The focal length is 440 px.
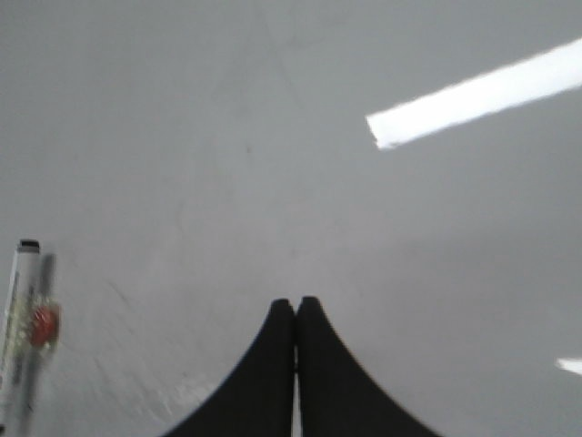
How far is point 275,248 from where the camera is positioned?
26.9 centimetres

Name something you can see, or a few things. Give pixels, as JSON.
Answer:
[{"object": "marker", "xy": [23, 337]}]

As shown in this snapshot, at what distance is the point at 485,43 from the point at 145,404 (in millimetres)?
292

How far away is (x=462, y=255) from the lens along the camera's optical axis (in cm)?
22.1

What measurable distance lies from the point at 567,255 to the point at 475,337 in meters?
0.056

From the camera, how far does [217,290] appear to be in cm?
27.9

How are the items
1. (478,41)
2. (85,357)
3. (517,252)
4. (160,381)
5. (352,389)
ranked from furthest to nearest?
(85,357)
(160,381)
(478,41)
(517,252)
(352,389)

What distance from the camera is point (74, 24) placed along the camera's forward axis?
0.406m

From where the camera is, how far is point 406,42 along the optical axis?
264 millimetres

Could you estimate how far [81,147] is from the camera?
1.214 feet

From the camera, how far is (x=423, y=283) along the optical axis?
0.742ft

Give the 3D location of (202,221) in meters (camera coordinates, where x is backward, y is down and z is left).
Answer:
(-0.298, 0.009, 0.062)

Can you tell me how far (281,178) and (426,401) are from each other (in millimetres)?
146

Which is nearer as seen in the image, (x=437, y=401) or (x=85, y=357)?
(x=437, y=401)

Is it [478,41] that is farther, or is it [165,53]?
[165,53]

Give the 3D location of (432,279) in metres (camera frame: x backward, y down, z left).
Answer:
(-0.225, 0.035, -0.069)

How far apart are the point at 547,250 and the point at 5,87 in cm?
47.2

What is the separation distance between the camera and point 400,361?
22.4 centimetres
